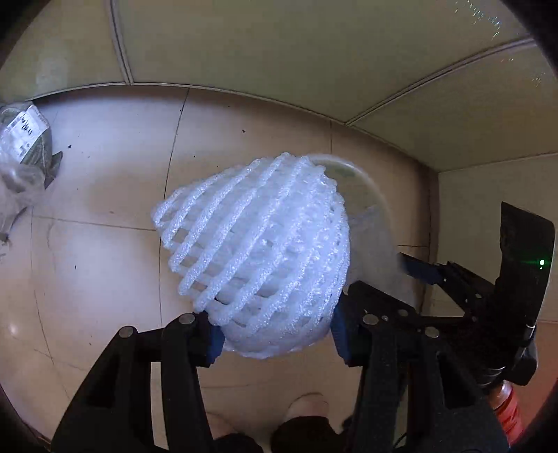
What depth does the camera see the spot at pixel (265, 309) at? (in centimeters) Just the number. 7.7
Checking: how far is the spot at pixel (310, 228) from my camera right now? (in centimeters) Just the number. 8.6
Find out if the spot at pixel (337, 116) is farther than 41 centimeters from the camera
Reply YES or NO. NO
